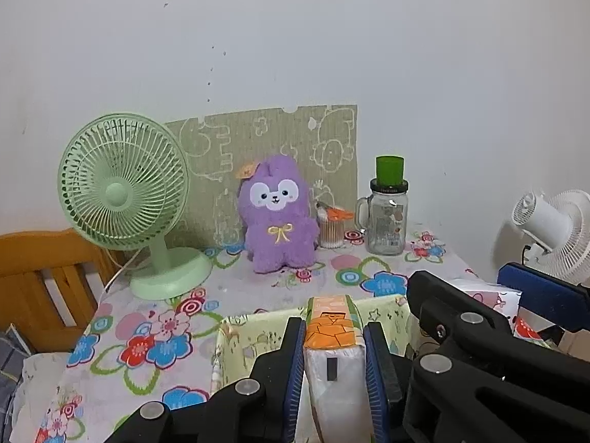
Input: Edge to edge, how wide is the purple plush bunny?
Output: roughly 123 millimetres
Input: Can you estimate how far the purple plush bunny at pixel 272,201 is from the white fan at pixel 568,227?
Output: roughly 721 millimetres
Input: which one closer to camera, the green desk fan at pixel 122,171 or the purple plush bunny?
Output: the green desk fan
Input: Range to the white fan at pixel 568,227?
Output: roughly 643 millimetres
